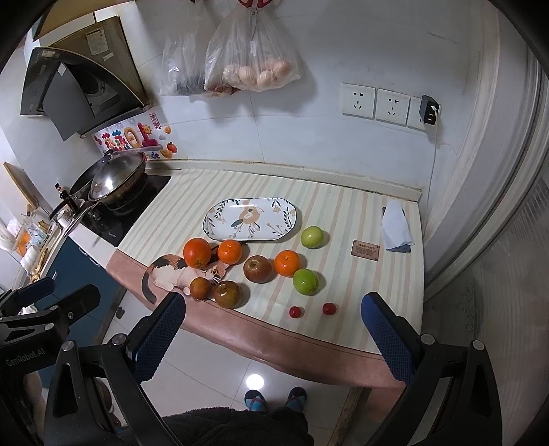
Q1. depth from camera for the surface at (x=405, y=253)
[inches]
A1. 19.0 in.

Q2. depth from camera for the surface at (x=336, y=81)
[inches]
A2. 16.1 in.

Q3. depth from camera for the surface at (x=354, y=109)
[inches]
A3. 17.8 in.

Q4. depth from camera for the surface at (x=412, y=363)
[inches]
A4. 2.3 in.

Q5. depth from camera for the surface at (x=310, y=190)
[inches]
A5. 26.3 in.

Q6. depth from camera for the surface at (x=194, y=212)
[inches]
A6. 27.1 in.

